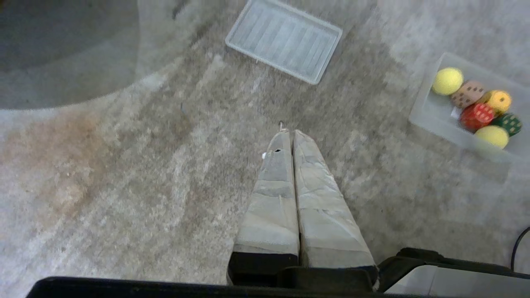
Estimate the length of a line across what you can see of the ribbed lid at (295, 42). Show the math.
Actual span ≈ 27.4 cm
Edge pixels: (238, 17), (330, 58)
Span in the image = √((330 − 238)² + (58 − 17)²) = 101 px
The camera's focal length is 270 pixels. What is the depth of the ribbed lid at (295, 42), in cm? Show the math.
Depth = focal length × actual span ÷ span in the image = 270 × 27.4 ÷ 101 = 73.2 cm
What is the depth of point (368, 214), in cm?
63.7
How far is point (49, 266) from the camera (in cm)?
59.1
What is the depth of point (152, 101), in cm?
67.5
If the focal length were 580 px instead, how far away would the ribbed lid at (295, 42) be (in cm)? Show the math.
Depth = focal length × actual span ÷ span in the image = 580 × 27.4 ÷ 101 = 157.3 cm
